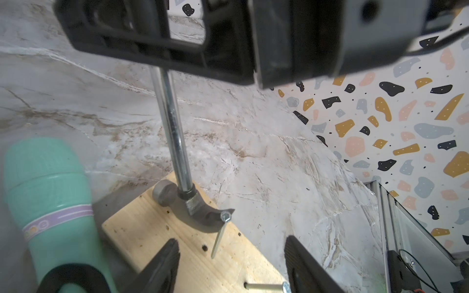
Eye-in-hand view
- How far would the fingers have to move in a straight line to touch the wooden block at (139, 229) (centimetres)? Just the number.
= 8.1
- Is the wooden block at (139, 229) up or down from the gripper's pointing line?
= down
